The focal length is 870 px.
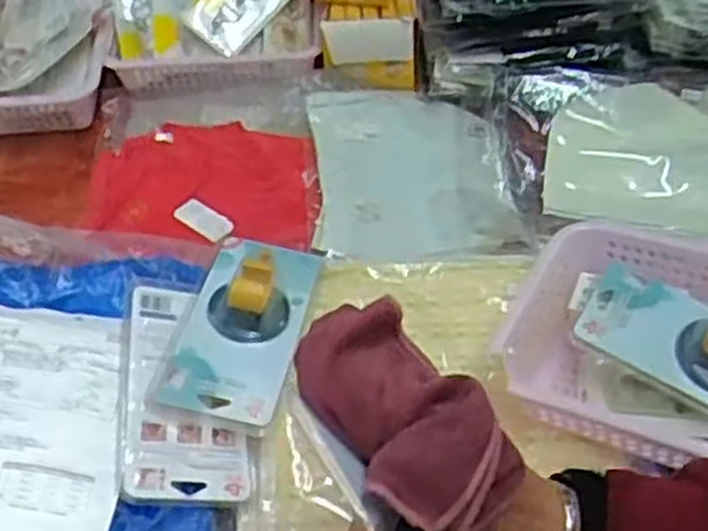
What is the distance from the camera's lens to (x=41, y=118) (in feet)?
3.824

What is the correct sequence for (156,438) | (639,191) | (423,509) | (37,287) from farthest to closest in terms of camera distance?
(639,191)
(37,287)
(156,438)
(423,509)

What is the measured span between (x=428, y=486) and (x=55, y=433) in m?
0.406

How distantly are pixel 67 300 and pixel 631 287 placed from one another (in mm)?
541

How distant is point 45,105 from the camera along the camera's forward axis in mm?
1143

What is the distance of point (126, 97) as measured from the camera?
4.007 ft

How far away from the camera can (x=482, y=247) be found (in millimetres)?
923

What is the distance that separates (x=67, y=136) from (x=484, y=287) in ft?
2.073

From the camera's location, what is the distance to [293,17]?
3.900ft

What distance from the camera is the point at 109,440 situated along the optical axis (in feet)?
2.394

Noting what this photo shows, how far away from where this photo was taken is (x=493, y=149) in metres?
1.061

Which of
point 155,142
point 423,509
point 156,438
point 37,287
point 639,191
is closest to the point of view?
point 423,509

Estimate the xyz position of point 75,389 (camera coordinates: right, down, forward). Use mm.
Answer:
(-238, 106, 762)

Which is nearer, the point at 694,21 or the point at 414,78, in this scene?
the point at 694,21

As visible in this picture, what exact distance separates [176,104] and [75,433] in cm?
60.6

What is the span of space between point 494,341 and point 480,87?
1.460 feet

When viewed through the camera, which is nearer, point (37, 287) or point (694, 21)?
point (37, 287)

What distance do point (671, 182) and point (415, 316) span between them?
1.222 feet

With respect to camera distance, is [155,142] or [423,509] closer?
[423,509]

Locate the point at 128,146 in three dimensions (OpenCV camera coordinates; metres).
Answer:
(-0.297, -0.157, 1.168)

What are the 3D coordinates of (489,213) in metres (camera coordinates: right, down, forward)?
(0.153, -0.059, 0.983)

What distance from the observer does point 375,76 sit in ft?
3.829

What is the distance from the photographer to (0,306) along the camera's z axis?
33.37 inches
